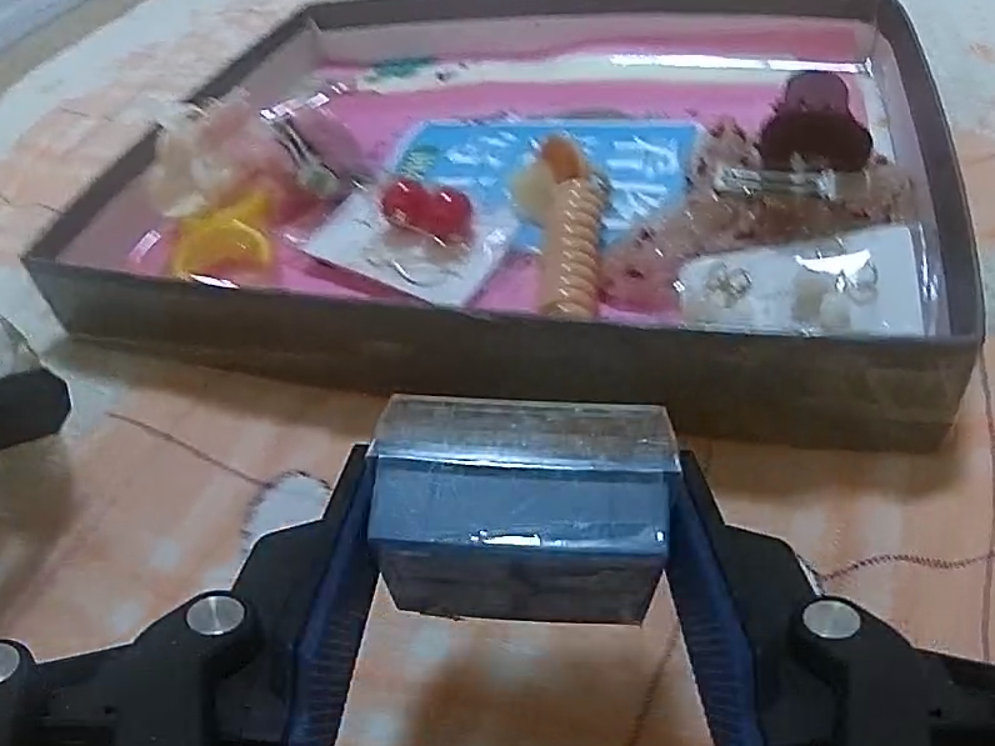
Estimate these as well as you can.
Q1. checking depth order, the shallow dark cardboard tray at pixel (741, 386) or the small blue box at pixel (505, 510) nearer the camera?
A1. the small blue box

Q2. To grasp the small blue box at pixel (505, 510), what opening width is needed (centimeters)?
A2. approx. 4.0 cm

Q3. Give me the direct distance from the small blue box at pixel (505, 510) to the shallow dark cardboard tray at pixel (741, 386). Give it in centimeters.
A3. approx. 8.5 cm

